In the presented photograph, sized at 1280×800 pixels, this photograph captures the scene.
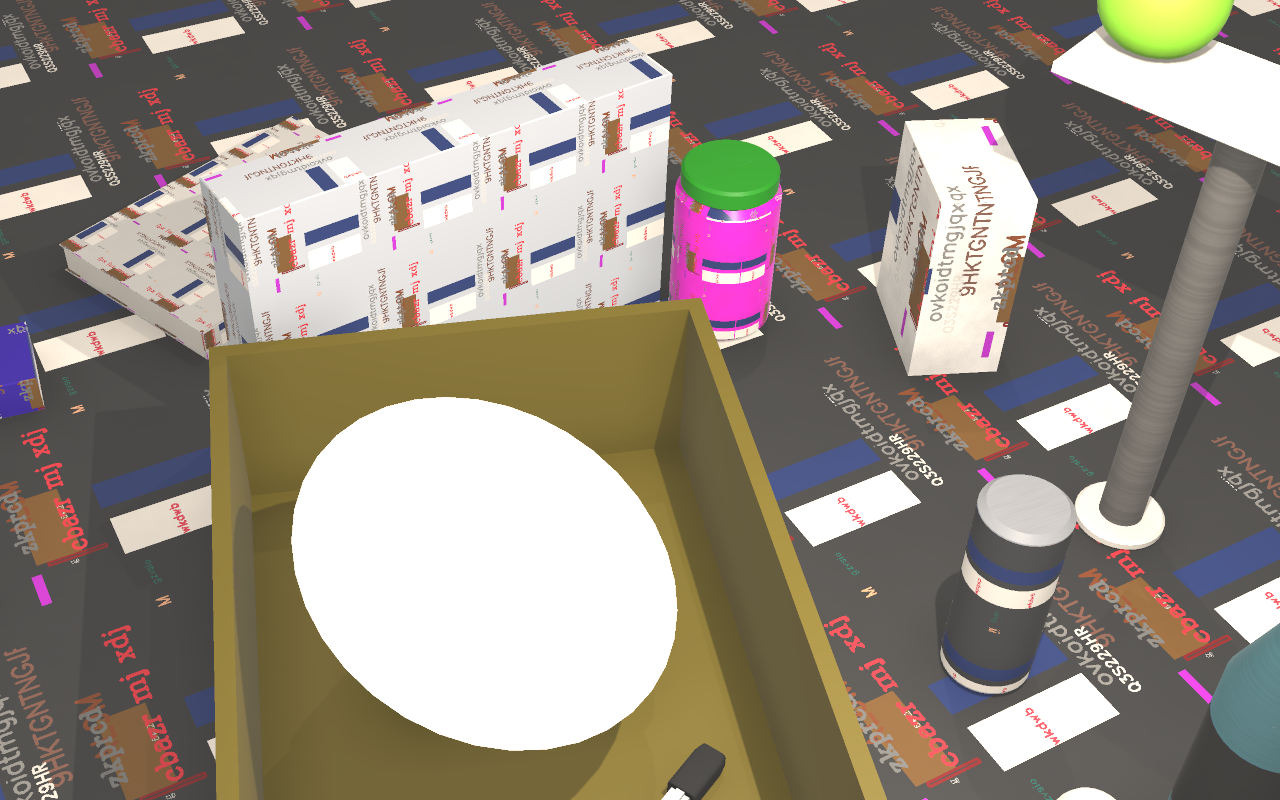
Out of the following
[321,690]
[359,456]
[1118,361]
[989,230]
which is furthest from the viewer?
[1118,361]

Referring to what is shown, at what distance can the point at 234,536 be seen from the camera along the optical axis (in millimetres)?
871

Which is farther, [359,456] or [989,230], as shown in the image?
[989,230]

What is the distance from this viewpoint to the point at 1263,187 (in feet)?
4.412

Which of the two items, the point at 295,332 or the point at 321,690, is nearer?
the point at 321,690

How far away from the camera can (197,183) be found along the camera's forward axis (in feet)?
4.110

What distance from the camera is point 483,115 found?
1.015 metres

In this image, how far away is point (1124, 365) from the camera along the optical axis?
3.835ft

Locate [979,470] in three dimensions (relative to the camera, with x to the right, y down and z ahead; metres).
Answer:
(0.226, 0.047, 1.083)

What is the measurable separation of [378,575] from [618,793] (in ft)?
0.599

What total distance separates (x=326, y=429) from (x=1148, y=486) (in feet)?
1.687

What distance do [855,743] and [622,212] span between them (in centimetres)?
46.2

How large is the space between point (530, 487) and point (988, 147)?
0.422 meters

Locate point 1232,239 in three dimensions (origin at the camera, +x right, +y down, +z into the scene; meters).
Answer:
(0.323, -0.088, 0.888)

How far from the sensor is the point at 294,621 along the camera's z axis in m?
0.962

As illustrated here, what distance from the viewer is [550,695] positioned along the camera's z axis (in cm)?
81.7

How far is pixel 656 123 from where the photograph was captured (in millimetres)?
1080
